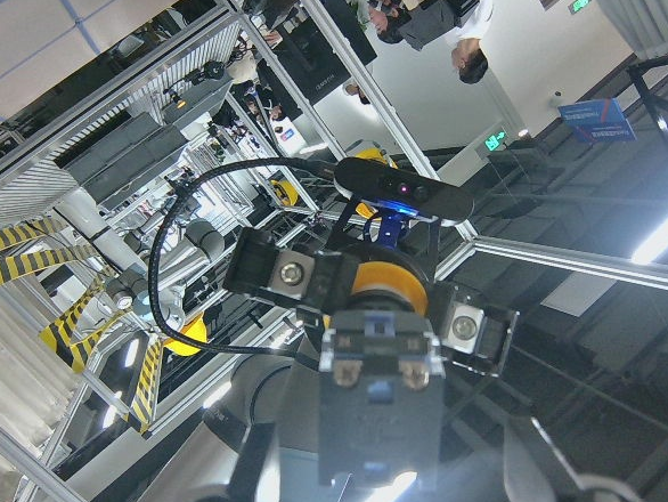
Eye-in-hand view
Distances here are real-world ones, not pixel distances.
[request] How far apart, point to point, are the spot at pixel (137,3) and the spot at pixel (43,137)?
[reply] 71.5 centimetres
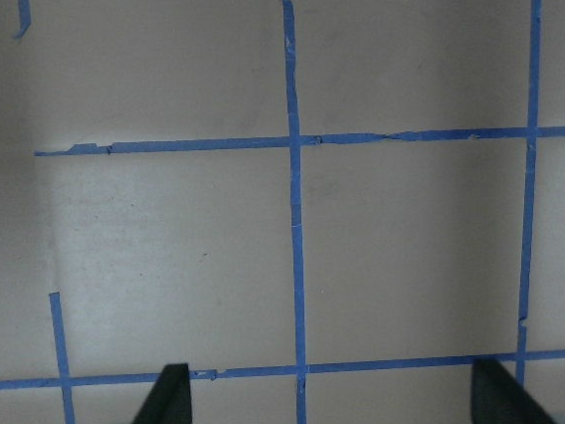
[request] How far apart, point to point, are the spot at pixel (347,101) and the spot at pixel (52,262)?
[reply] 33.2 centimetres
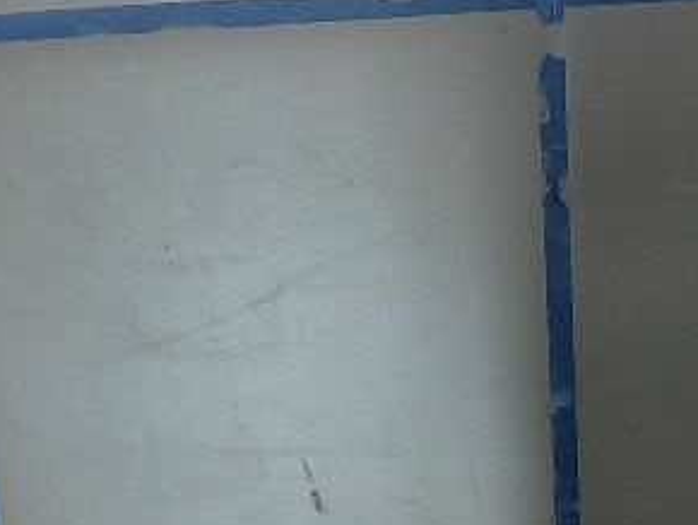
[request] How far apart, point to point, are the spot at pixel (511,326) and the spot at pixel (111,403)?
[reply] 16.5 centimetres
